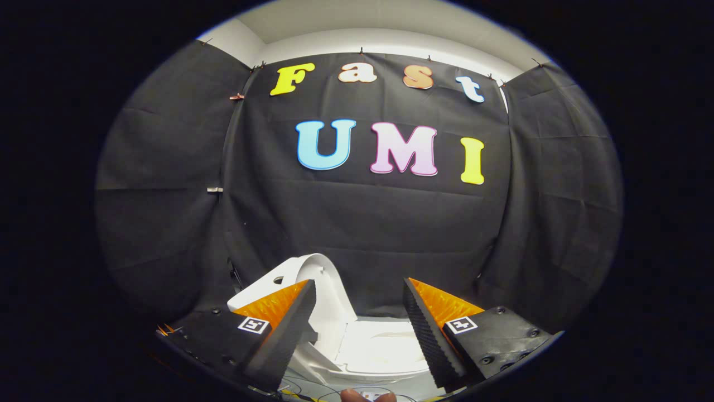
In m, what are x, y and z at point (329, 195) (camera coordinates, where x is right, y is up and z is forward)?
(-0.154, 0.072, 0.866)

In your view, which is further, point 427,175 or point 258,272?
point 258,272

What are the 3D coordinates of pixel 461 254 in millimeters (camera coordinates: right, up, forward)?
(549, -288, 873)

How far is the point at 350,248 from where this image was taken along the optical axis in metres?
0.89

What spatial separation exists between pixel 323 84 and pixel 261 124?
463 millimetres

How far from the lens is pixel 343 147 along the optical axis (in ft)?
2.78

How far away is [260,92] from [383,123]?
0.90 m

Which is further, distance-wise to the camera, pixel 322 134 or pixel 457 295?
pixel 457 295

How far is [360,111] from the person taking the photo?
835mm

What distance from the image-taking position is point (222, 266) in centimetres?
88.8

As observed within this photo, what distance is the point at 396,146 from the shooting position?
834mm

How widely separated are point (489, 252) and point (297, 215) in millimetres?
1124

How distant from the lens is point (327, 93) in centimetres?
83.9

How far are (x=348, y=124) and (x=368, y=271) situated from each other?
879mm

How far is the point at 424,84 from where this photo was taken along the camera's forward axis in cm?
79.7

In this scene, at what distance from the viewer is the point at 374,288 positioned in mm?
920
